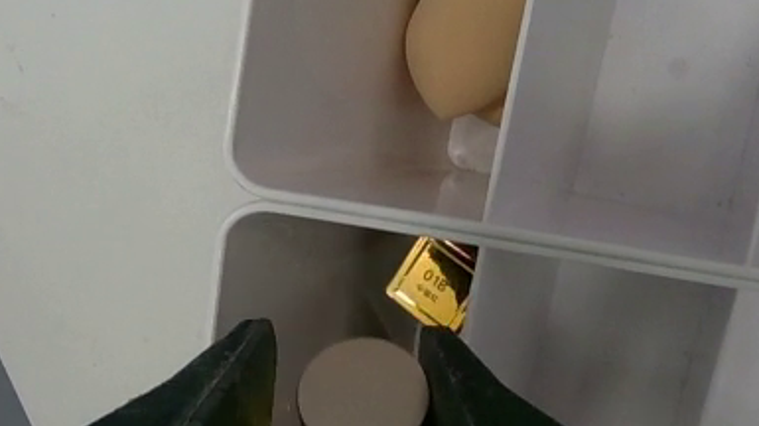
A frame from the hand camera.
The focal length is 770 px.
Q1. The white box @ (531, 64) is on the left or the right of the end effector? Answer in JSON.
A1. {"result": "right"}

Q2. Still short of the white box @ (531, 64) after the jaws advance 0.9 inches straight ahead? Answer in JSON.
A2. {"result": true}

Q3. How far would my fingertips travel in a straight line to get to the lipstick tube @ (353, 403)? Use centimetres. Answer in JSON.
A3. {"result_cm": 2.9}

